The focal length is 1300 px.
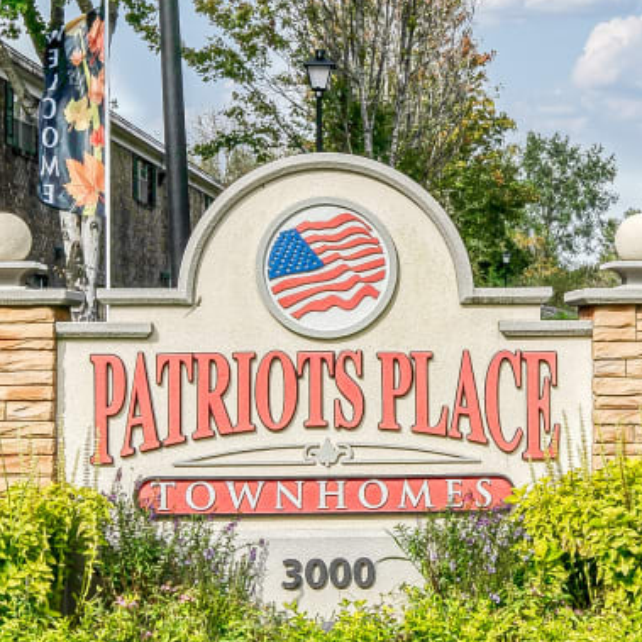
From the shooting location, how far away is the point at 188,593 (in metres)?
5.67

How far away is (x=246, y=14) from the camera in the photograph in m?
23.7

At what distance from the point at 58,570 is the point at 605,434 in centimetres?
262

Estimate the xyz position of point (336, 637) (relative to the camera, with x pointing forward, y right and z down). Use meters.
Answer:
(5.14, 0.06, 1.23)

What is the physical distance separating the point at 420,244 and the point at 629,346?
1.11 m

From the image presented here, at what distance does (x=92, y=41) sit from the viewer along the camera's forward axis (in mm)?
17578

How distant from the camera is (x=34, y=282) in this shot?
6486 mm

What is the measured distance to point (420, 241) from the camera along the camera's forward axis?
630cm

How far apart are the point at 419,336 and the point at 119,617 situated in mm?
1962

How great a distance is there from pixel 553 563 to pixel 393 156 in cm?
1638

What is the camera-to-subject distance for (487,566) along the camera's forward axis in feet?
19.0

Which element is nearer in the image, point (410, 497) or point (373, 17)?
point (410, 497)

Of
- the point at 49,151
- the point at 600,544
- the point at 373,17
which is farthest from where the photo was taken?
the point at 373,17

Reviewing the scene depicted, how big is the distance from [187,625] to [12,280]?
1.96 m

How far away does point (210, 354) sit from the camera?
6287 millimetres

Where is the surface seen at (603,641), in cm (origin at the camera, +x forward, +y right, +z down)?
(503, 109, 122)

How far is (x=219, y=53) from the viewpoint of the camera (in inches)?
960

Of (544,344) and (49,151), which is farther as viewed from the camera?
(49,151)

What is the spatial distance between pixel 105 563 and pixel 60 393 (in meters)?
0.87

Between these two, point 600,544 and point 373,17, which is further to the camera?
point 373,17

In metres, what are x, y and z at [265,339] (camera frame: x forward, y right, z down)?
(6.30, -0.27, 0.09)

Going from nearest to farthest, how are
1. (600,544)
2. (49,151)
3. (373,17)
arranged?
(600,544)
(49,151)
(373,17)

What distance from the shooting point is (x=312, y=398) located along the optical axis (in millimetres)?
6307
